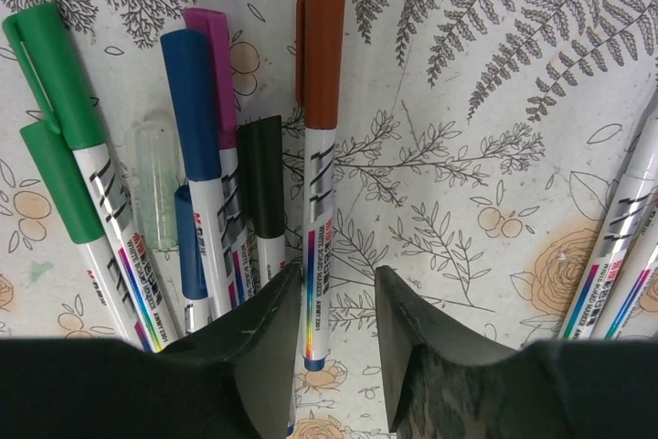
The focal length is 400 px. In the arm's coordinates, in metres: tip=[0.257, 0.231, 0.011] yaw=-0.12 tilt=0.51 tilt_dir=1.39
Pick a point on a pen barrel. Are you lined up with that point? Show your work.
Pen barrel: at (633, 191)
Where the gripper would land: (337, 263)
Gap right in the picture ≈ 0.108 m
Gap up in the picture ≈ 0.029 m
Picture right, in the arm's axes = (cos(yaw), sin(yaw)) = (cos(-0.12), sin(-0.12)) = (0.993, -0.120)
Picture up, in the arm's axes = (-sin(yaw), cos(yaw)) = (0.120, 0.993)
Move = gap right × picture right + gap up × picture up = 0.108 × (0.993, -0.120) + 0.029 × (0.120, 0.993) = (0.111, 0.016) m
New position = tip + move = (0.257, 0.231) + (0.111, 0.016) = (0.368, 0.247) m
Length of the move = √(0.111² + 0.016²) = 0.112 m
Lined up (within 0.02 m)? 0.112 ≥ 0.02, so no
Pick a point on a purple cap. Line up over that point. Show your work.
Purple cap: at (206, 20)
Where the gripper would land: (337, 263)
Gap right in the picture ≈ -0.037 m
Gap up in the picture ≈ 0.084 m
Picture right, in the arm's axes = (cos(yaw), sin(yaw)) = (cos(-0.12), sin(-0.12)) = (0.993, -0.120)
Picture up, in the arm's axes = (-sin(yaw), cos(yaw)) = (0.120, 0.993)
Move = gap right × picture right + gap up × picture up = -0.037 × (0.993, -0.120) + 0.084 × (0.120, 0.993) = (-0.027, 0.088) m
New position = tip + move = (0.257, 0.231) + (-0.027, 0.088) = (0.230, 0.319) m
Length of the move = √((-0.027)² + 0.088²) = 0.092 m
Lined up before the move (within 0.02 m)? 0.092 ≥ 0.02, so no
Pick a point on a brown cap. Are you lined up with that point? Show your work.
Brown cap: at (323, 105)
Where the gripper would land: (337, 263)
Gap right in the picture ≈ -0.004 m
Gap up in the picture ≈ 0.061 m
Picture right, in the arm's axes = (cos(yaw), sin(yaw)) = (cos(-0.12), sin(-0.12)) = (0.993, -0.120)
Picture up, in the arm's axes = (-sin(yaw), cos(yaw)) = (0.120, 0.993)
Move = gap right × picture right + gap up × picture up = -0.004 × (0.993, -0.120) + 0.061 × (0.120, 0.993) = (0.003, 0.061) m
New position = tip + move = (0.257, 0.231) + (0.003, 0.061) = (0.260, 0.292) m
Length of the move = √(0.003² + 0.061²) = 0.061 m
Lined up (within 0.02 m)? 0.061 ≥ 0.02, so no
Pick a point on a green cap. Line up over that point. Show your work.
Green cap: at (33, 27)
Where the gripper would land: (337, 263)
Gap right in the picture ≈ -0.087 m
Gap up in the picture ≈ 0.083 m
Picture right, in the arm's axes = (cos(yaw), sin(yaw)) = (cos(-0.12), sin(-0.12)) = (0.993, -0.120)
Picture up, in the arm's axes = (-sin(yaw), cos(yaw)) = (0.120, 0.993)
Move = gap right × picture right + gap up × picture up = -0.087 × (0.993, -0.120) + 0.083 × (0.120, 0.993) = (-0.076, 0.093) m
New position = tip + move = (0.257, 0.231) + (-0.076, 0.093) = (0.181, 0.324) m
Length of the move = √((-0.076)² + 0.093²) = 0.120 m
Lined up before the move (within 0.02 m)? 0.120 ≥ 0.02, so no
